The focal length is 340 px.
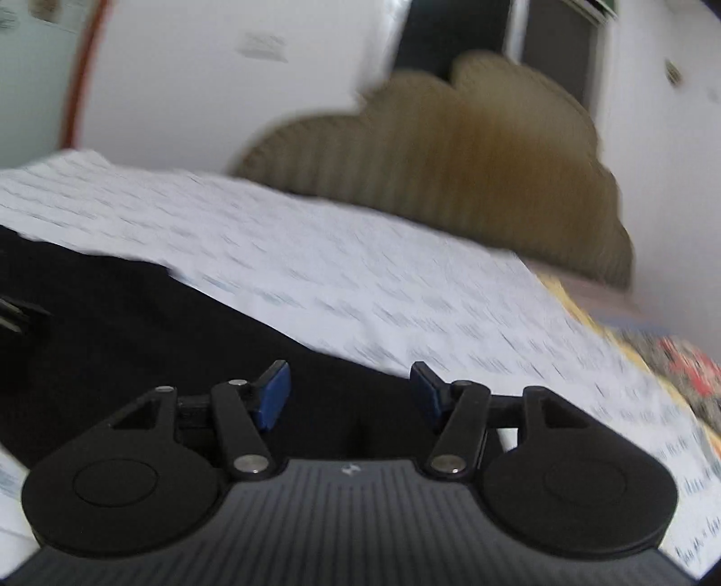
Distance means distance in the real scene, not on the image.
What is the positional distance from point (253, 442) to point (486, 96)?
4.130ft

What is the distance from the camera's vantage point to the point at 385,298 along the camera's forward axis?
0.387m

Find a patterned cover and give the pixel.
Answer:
(676, 361)

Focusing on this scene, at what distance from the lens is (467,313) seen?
1.337 feet

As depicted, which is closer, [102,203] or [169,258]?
[169,258]

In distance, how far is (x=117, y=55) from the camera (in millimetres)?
849

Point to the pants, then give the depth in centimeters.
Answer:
(135,325), 19.5 centimeters

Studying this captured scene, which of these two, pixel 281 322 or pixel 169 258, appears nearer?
pixel 281 322

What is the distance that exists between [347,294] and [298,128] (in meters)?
0.848

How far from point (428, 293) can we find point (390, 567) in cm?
41.3

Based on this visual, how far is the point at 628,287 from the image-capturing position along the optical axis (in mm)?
1310

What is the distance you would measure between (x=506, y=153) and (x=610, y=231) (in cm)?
68.0

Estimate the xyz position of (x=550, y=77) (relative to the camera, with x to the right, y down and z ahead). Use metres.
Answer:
(0.824, -0.914, 1.025)

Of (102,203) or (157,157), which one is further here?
(157,157)

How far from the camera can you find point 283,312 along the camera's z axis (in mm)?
301

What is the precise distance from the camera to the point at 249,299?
0.305 m

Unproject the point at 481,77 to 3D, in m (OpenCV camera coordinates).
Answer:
(0.447, -0.766, 0.949)

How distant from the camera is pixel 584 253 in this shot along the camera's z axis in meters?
1.219

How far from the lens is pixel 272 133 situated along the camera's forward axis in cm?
100.2
